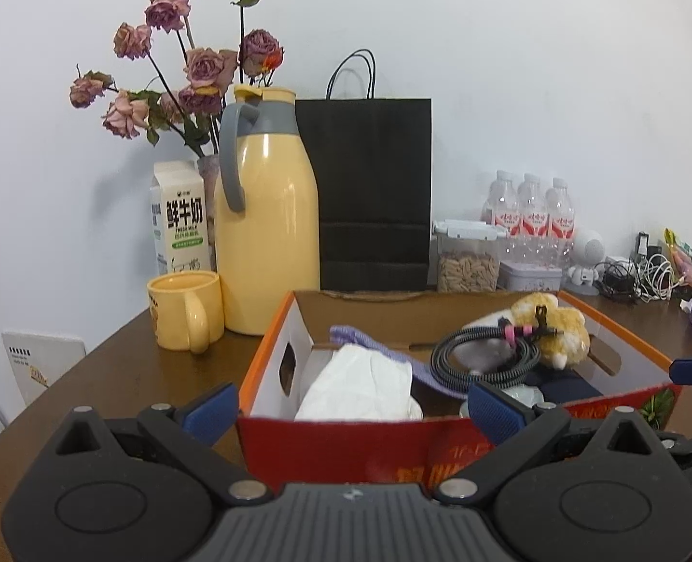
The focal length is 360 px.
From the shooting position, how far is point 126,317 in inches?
28.40

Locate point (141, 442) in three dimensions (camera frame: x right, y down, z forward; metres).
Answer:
(-0.055, 0.043, 0.079)

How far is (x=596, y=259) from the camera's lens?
606 millimetres

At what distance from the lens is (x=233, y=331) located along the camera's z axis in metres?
0.454

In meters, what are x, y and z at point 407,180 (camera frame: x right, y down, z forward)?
(0.093, -0.155, 0.532)

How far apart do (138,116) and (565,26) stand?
84.1 cm

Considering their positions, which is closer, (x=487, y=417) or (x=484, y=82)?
(x=487, y=417)

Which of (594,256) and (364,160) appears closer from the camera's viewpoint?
(364,160)

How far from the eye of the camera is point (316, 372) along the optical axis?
27.1 centimetres

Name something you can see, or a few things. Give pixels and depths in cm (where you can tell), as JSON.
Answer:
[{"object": "white tissue pack", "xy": [362, 383], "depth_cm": 24.7}, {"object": "purple cloth", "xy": [370, 340]}, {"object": "yellow thermos", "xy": [267, 224], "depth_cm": 41.3}, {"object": "coiled black braided cable", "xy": [482, 359]}, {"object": "yellow plush toy", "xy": [560, 327], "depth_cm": 26.7}]

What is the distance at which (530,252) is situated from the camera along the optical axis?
2.012ft

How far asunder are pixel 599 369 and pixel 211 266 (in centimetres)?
54.4

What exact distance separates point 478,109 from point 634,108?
42.7 cm

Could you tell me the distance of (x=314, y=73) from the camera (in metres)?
0.590

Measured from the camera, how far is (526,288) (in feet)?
1.793

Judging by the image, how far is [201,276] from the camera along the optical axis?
0.458m

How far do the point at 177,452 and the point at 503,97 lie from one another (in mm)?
742

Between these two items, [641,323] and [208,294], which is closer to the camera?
[208,294]
